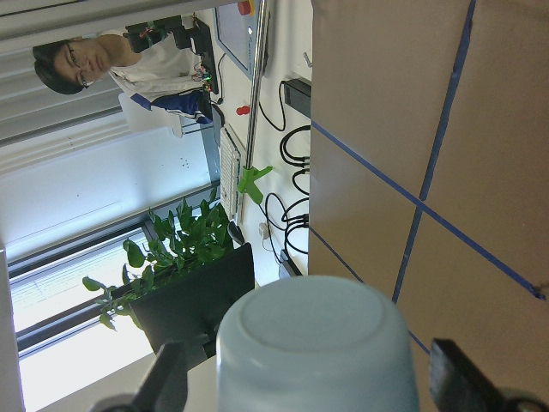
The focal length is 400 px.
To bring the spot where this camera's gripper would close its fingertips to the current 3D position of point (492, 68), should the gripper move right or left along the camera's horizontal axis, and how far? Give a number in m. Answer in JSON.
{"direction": "right", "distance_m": 0.178}

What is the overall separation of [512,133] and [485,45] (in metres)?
0.08

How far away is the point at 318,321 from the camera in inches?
5.03

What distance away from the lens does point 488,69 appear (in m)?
0.35

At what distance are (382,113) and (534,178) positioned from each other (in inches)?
7.67

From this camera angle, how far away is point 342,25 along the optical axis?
494mm

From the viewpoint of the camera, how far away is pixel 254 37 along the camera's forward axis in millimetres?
792

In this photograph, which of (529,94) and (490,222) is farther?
(490,222)

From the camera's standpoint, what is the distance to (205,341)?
1146 millimetres

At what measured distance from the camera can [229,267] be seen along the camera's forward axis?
100.6 cm

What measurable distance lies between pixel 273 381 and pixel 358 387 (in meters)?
0.02

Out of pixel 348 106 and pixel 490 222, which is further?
pixel 348 106

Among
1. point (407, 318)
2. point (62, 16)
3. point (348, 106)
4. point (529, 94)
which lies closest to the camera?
point (529, 94)

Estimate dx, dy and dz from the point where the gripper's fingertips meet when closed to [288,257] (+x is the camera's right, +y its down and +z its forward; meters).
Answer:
(0.024, 0.094, 1.005)

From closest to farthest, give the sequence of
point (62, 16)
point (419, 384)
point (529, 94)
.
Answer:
point (529, 94) < point (62, 16) < point (419, 384)

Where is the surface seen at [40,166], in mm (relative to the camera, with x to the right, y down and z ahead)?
(-1941, -329, 3279)

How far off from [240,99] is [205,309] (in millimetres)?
565

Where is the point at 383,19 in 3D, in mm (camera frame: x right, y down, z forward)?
(117, -204, 436)

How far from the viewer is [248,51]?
85.1 cm

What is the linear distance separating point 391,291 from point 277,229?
58.1 centimetres

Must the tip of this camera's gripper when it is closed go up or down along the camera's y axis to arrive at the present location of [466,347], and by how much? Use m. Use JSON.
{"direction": "down", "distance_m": 0.128}

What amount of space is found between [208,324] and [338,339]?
105.4 centimetres

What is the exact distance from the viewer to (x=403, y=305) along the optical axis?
0.62 metres

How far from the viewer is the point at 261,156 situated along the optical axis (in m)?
1.09

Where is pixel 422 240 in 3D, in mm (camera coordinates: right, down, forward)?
(190, 45, 519)

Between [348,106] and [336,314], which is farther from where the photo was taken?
[348,106]

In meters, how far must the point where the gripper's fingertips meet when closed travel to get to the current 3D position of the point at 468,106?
0.32
